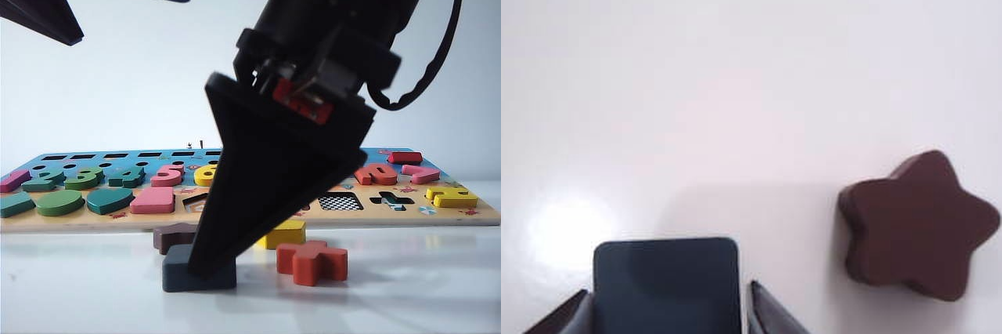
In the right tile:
The width across the brown star at (x=920, y=224) works out to 3.3 cm.
The white table at (x=805, y=48) appears at a camera distance of 14.5 cm.
Seen from the camera, the brown star at (x=920, y=224) lies at a depth of 13.3 cm.
The distance between the lens and the navy cube at (x=668, y=311) is 12.8 cm.
Going straight from the brown star at (x=920, y=224) to the white table at (x=805, y=48) covers 4.9 cm.
